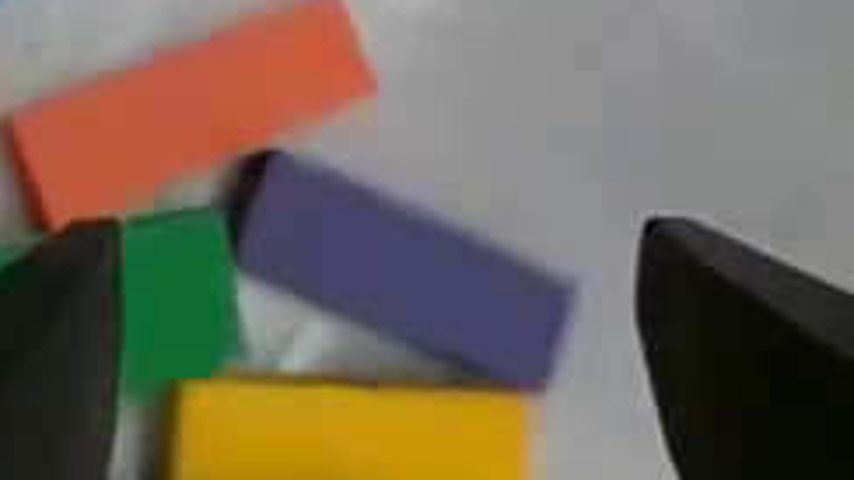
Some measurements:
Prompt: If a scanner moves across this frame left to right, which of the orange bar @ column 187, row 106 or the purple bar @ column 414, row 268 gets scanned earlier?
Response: the orange bar

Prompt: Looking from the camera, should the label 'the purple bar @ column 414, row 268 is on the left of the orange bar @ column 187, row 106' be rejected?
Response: yes

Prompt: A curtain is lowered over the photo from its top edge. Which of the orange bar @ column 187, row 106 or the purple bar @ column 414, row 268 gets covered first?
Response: the orange bar

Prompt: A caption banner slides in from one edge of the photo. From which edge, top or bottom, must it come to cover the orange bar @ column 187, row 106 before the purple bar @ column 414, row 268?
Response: top

